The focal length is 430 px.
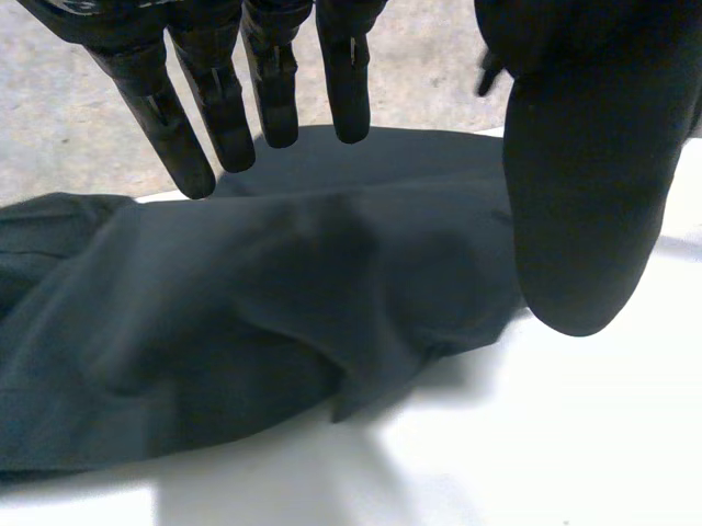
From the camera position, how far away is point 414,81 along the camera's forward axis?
0.787 meters

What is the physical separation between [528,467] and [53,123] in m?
0.707

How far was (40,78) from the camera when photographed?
1.892ft

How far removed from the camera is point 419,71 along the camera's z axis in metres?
0.784

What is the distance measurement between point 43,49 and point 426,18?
590 mm

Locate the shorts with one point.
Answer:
[275,318]

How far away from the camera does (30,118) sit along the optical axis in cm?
58.9

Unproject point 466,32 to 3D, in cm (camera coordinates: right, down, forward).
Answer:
(21.3, -43.6, 79.3)

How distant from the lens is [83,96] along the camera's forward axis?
603 millimetres

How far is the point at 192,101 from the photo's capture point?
657 mm

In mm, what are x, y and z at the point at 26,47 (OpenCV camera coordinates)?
(-426, -288, 561)

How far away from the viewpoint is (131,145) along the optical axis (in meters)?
0.647

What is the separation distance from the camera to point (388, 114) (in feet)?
2.595

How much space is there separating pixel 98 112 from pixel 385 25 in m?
0.477
